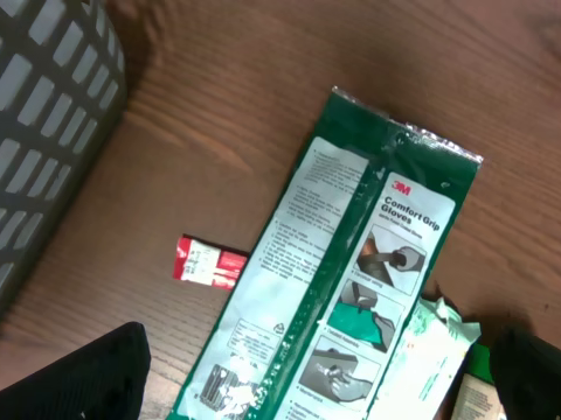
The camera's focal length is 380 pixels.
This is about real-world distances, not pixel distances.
What is the distance between the spot at pixel (487,65) and the spot at pixel (321,369), measured point to point? Answer: Around 32 cm, point to point.
How far back from the lens is the spot at pixel (216,211)? Answer: The depth is 32 cm.
Identify whichever of the spot at pixel (487,65) and the spot at pixel (321,369) lies farther from the camera. Answer: My answer is the spot at pixel (487,65).
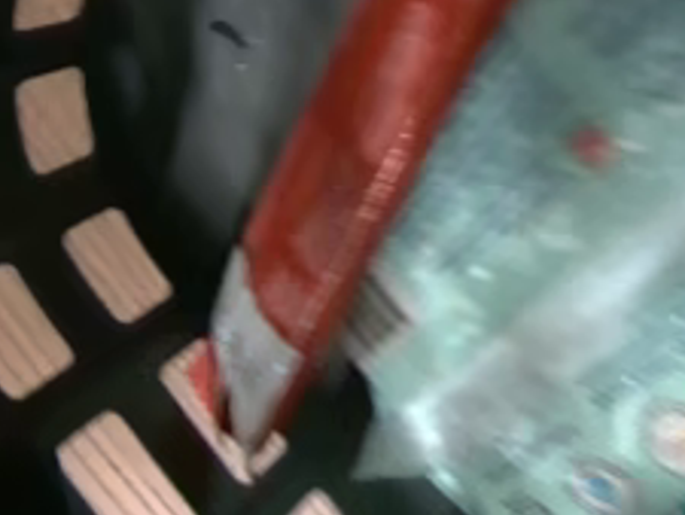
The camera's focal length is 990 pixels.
What is the distance between the spot at pixel (205,83) and the spot at pixel (138,10), measured point to point? Answer: Around 2 cm, point to point.
How far back from the lens is the spot at pixel (452,111)? Answer: The depth is 13 cm.
Identify whichever of the spot at pixel (260,312) and the spot at pixel (205,83) lies farther from the camera. Answer: My answer is the spot at pixel (205,83).
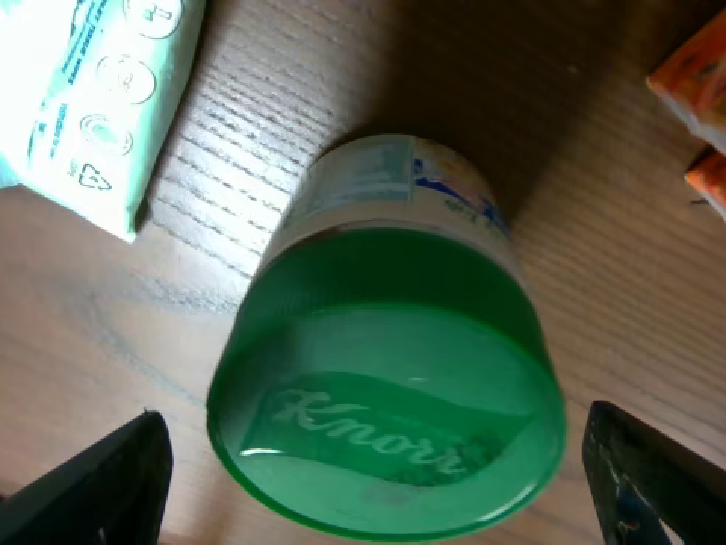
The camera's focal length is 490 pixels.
What is the distance between the spot at pixel (127,188) and the spot at pixel (348,327), measured point to point? Answer: Around 10 cm, point to point.
How far back from the lens is the spot at pixel (79,288)? Answer: The depth is 18 cm.
Identify whichever of the spot at pixel (555,486) and the spot at pixel (719,37) lies farther from the camera. Answer: My answer is the spot at pixel (555,486).
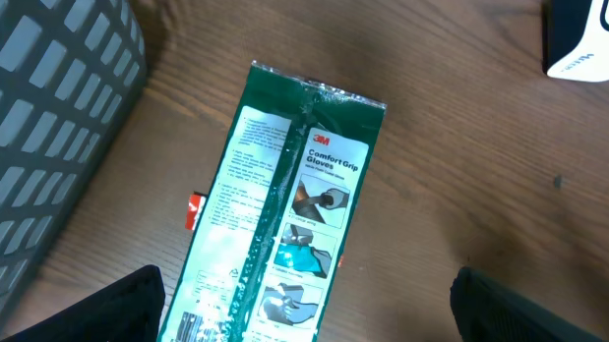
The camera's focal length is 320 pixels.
What is the distance between the spot at pixel (60,105) and the spot at pixel (49,274), measured point to point? Answer: Around 17 cm, point to point.
How far back from the lens is the spot at pixel (395,109)? Answer: The depth is 35 cm.
Identify whichever of the spot at pixel (527,209) and the spot at pixel (60,105) lies farther from the camera. Answer: My answer is the spot at pixel (527,209).
